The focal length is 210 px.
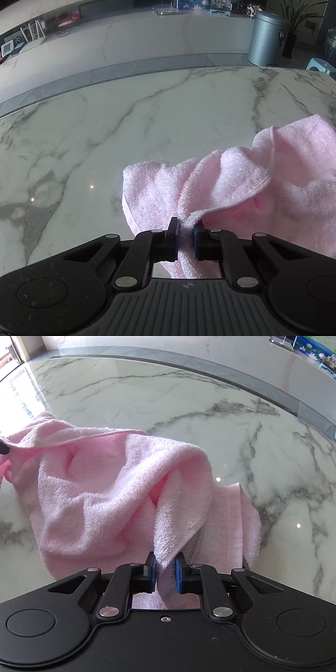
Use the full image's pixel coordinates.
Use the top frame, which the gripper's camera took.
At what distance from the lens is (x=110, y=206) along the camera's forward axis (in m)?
0.230

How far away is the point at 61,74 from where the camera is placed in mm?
1141

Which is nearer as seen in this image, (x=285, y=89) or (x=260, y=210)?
(x=260, y=210)

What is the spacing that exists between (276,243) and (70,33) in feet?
4.603

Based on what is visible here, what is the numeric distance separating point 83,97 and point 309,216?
0.400 metres

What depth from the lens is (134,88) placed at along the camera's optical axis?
36.1 cm

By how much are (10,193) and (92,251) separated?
0.853 feet

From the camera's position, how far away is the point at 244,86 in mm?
361

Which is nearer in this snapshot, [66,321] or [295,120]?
[66,321]

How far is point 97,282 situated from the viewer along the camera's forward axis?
0.059m

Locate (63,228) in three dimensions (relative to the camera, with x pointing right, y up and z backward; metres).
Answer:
(-0.125, -0.070, -0.214)

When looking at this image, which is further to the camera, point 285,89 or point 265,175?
point 285,89

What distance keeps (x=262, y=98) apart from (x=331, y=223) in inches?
10.34

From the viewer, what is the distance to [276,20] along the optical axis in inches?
34.87

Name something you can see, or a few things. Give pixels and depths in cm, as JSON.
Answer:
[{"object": "desk", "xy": [100, 132], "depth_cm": 29.8}]

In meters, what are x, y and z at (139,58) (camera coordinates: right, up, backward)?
(-0.199, 0.719, -1.216)

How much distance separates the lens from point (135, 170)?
0.682ft

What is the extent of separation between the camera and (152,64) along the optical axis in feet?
3.896
